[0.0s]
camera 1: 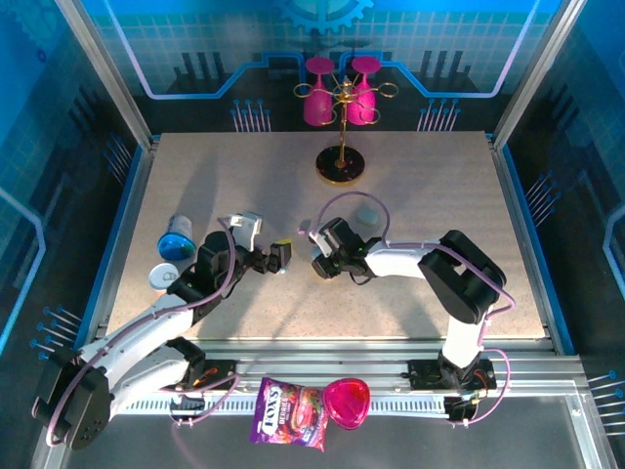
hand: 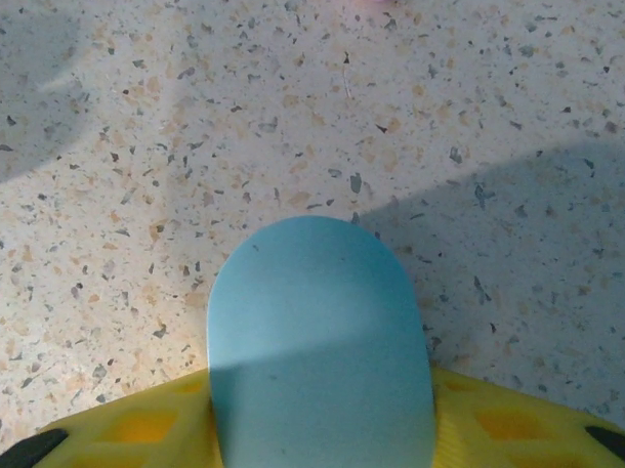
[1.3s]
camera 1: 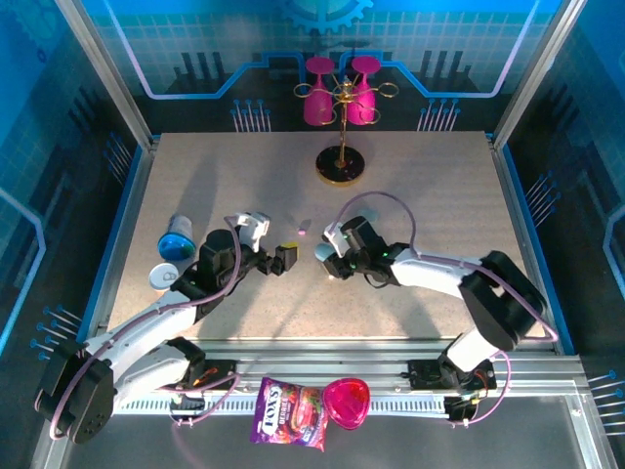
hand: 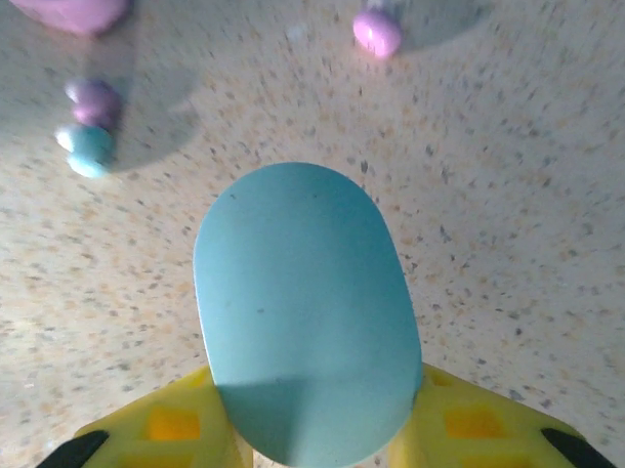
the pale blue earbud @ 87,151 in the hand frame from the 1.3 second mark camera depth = 16 centimetres
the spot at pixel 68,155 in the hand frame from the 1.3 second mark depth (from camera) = 18 centimetres
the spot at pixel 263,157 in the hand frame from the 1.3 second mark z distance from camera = 17 centimetres
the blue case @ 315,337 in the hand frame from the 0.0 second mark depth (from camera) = 7 centimetres
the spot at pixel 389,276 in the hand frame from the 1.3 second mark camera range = 8 centimetres
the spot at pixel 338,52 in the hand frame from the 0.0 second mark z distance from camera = 11 centimetres
